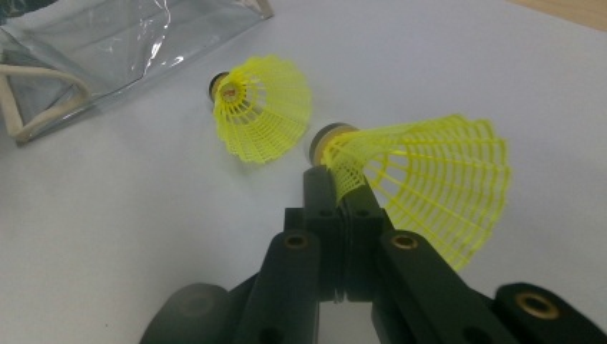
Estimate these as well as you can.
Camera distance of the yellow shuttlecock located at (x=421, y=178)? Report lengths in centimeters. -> The camera is 15.0 centimeters from the yellow shuttlecock located at (x=421, y=178).
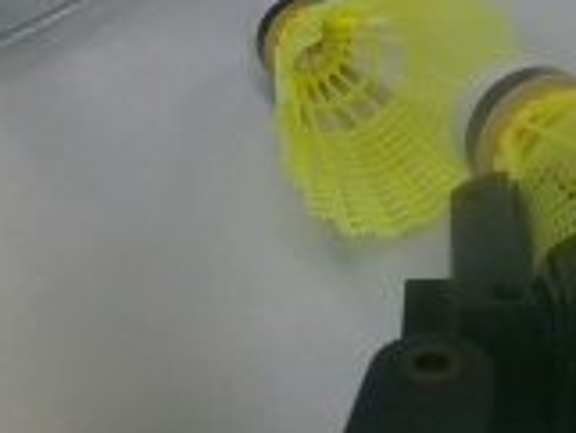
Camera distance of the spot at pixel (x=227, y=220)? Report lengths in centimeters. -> The camera is 21.8 centimeters from the spot at pixel (x=227, y=220).
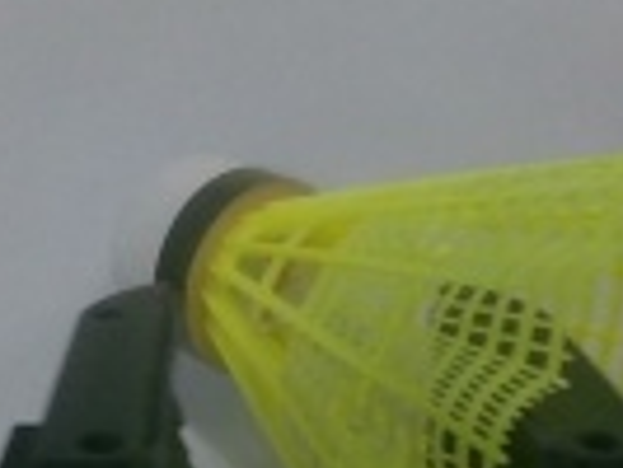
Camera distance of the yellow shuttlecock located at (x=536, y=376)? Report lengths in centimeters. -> The camera is 8.4 centimeters from the yellow shuttlecock located at (x=536, y=376).
